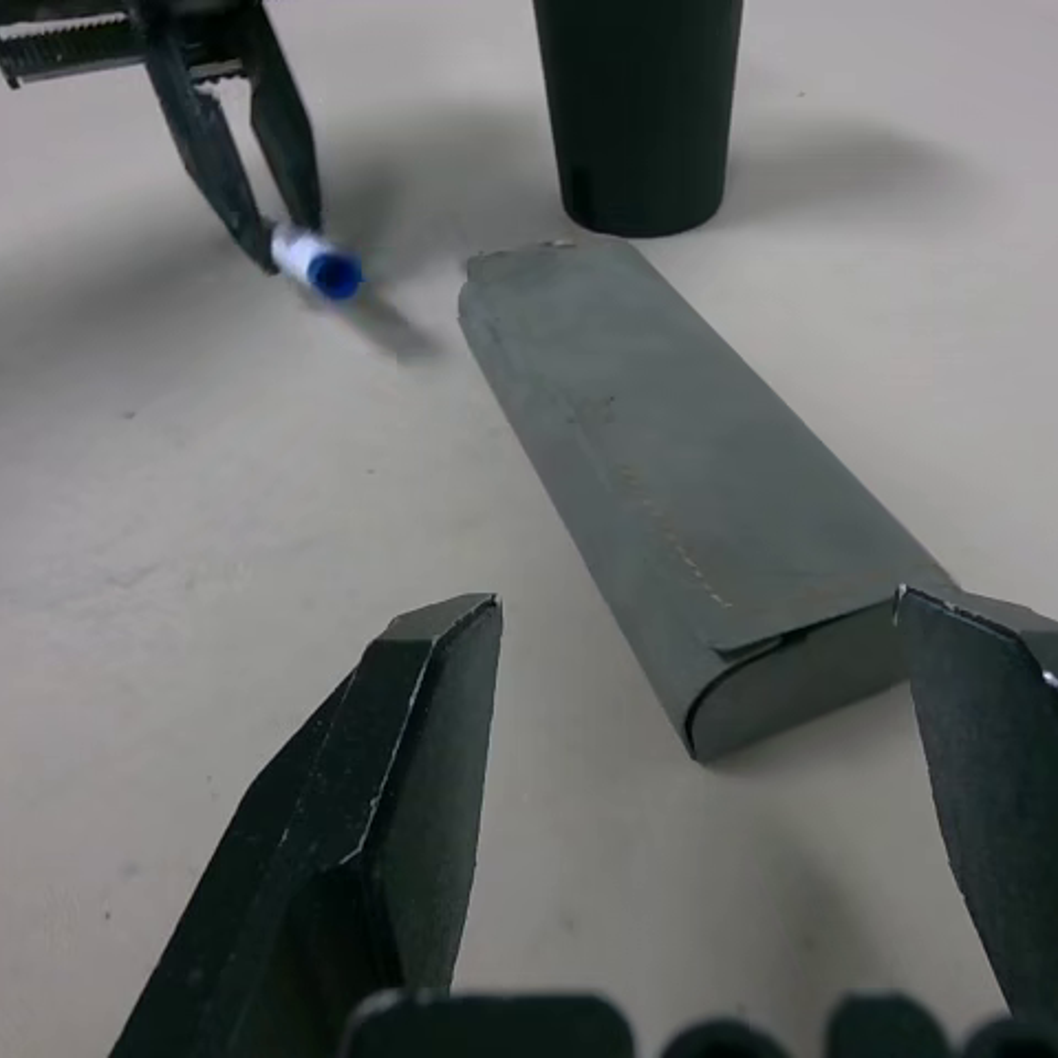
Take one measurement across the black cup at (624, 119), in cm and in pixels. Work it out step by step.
Physical span ≈ 5.5 cm
Endpoints: (552, 119), (728, 119)
Span in pixels = 728 − 552 = 176 px
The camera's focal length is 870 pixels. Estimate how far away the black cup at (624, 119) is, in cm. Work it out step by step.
Depth = focal length × physical span / span in pixels = 870 × 5.5 / 176 = 27.2 cm
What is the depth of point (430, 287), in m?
0.271
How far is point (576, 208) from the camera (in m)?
0.292
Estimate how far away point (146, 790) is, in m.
0.153
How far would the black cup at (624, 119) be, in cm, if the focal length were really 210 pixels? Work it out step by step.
Depth = focal length × physical span / span in pixels = 210 × 5.5 / 176 = 6.6 cm
